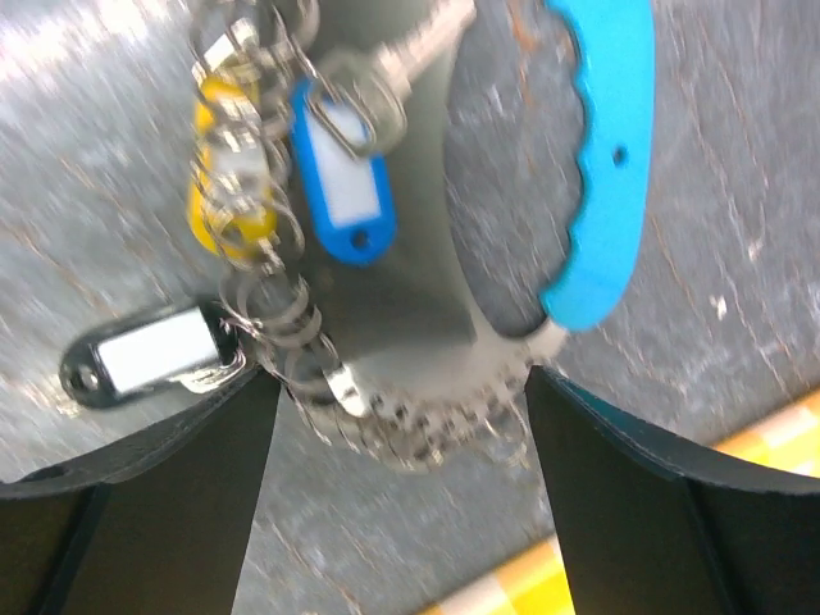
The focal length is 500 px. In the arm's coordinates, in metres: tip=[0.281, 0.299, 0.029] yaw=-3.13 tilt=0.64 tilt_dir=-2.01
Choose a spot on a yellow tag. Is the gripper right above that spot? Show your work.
Yellow tag: at (224, 192)
Where the gripper would land: (388, 361)
Error right in the picture ≈ -0.044 m
Error up in the picture ≈ 0.055 m
Picture right, in the arm's axes = (cos(yaw), sin(yaw)) = (cos(-3.13), sin(-3.13)) = (-1.000, -0.012)
Picture up, in the arm's axes = (-sin(yaw), cos(yaw)) = (0.012, -1.000)
Move = error right × picture right + error up × picture up = -0.044 × (-1.000, -0.012) + 0.055 × (0.012, -1.000) = (0.045, -0.054) m
Target = tip + move = (0.281, 0.299) + (0.045, -0.054) = (0.326, 0.245) m
Distance to move = √(0.045² + (-0.054)²) = 0.070 m
Lined up (within 0.02 m)? 0.070 ≥ 0.02, so no
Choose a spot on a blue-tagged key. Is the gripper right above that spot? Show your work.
Blue-tagged key: at (338, 180)
Where the gripper would land: (388, 361)
Error right in the picture ≈ -0.014 m
Error up in the picture ≈ 0.057 m
Picture right, in the arm's axes = (cos(yaw), sin(yaw)) = (cos(-3.13), sin(-3.13)) = (-1.000, -0.012)
Picture up, in the arm's axes = (-sin(yaw), cos(yaw)) = (0.012, -1.000)
Move = error right × picture right + error up × picture up = -0.014 × (-1.000, -0.012) + 0.057 × (0.012, -1.000) = (0.015, -0.057) m
Target = tip + move = (0.281, 0.299) + (0.015, -0.057) = (0.296, 0.242) m
Distance to move = √(0.015² + (-0.057)²) = 0.059 m
Lined up (within 0.02 m)? 0.059 ≥ 0.02, so no
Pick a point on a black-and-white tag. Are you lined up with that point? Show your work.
Black-and-white tag: at (146, 358)
Where the gripper would land: (388, 361)
Error right in the picture ≈ -0.070 m
Error up in the picture ≈ 0.010 m
Picture right, in the arm's axes = (cos(yaw), sin(yaw)) = (cos(-3.13), sin(-3.13)) = (-1.000, -0.012)
Picture up, in the arm's axes = (-sin(yaw), cos(yaw)) = (0.012, -1.000)
Move = error right × picture right + error up × picture up = -0.070 × (-1.000, -0.012) + 0.010 × (0.012, -1.000) = (0.070, -0.009) m
Target = tip + move = (0.281, 0.299) + (0.070, -0.009) = (0.351, 0.290) m
Distance to move = √(0.070² + (-0.009)²) = 0.071 m
Lined up (within 0.02 m)? 0.071 ≥ 0.02, so no
